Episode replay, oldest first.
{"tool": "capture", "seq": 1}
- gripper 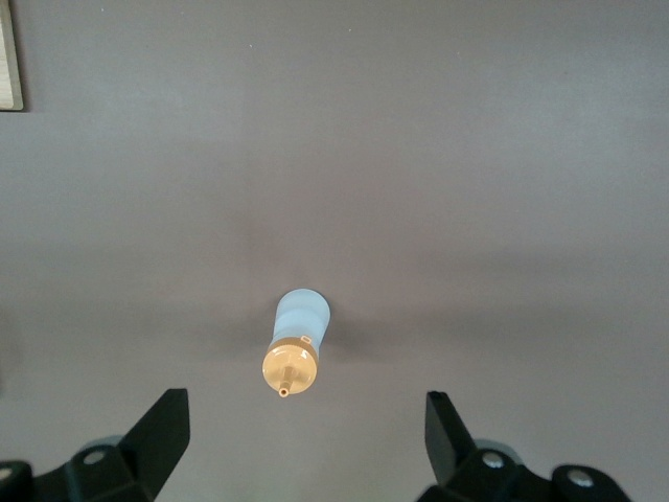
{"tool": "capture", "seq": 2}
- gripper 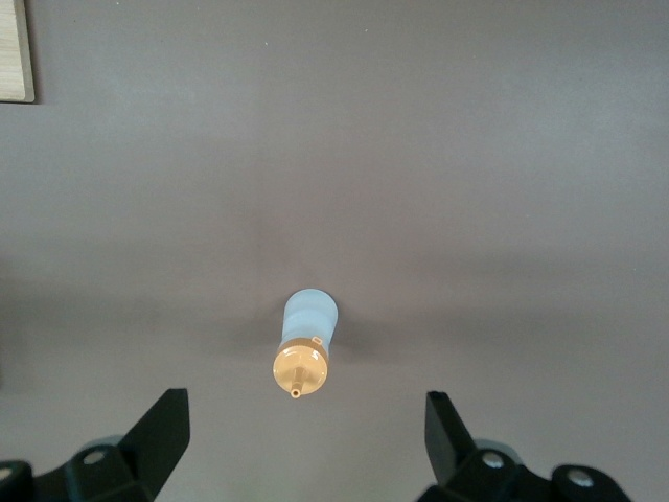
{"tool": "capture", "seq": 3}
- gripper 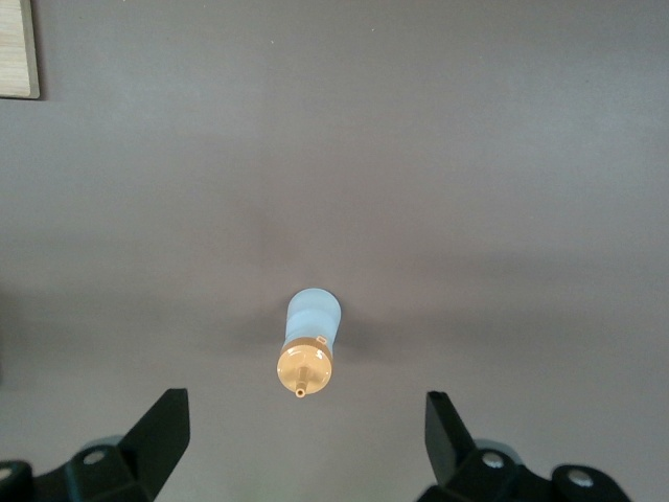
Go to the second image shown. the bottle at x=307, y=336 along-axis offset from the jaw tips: 10 in
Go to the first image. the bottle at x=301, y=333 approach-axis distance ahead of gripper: 10 in
